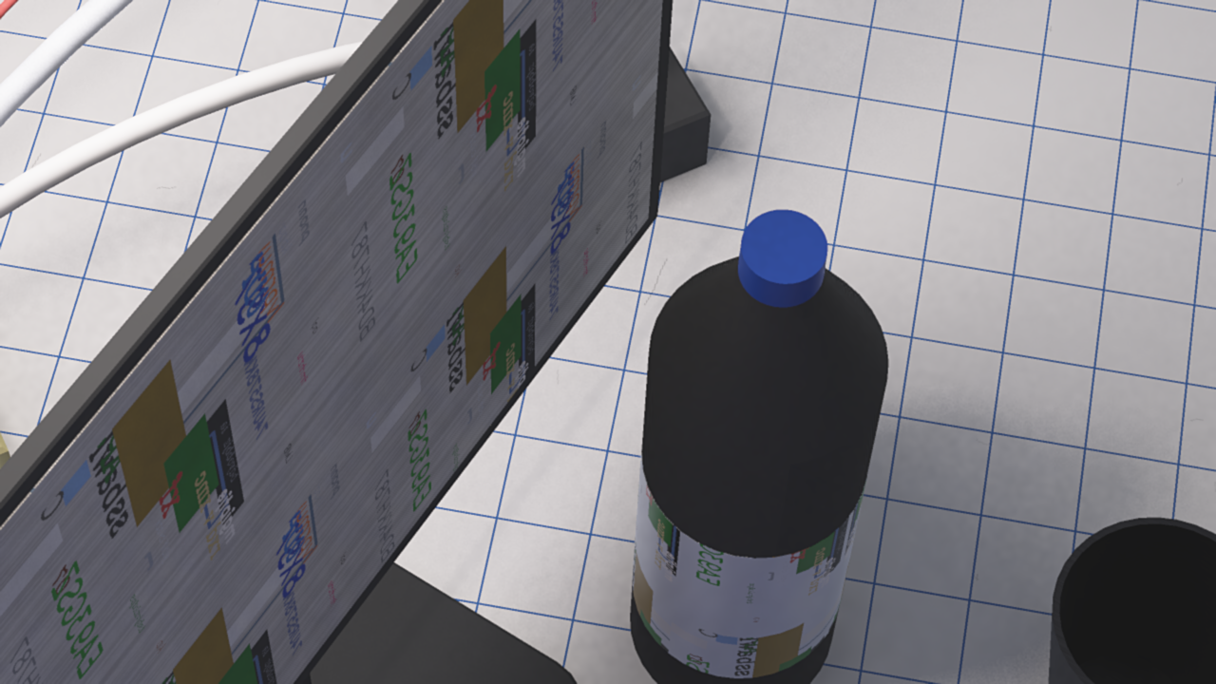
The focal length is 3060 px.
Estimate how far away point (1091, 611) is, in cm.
127.6
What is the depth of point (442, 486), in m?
1.220
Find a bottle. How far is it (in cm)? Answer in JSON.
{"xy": [753, 462], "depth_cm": 109.7}
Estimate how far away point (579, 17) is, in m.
1.077
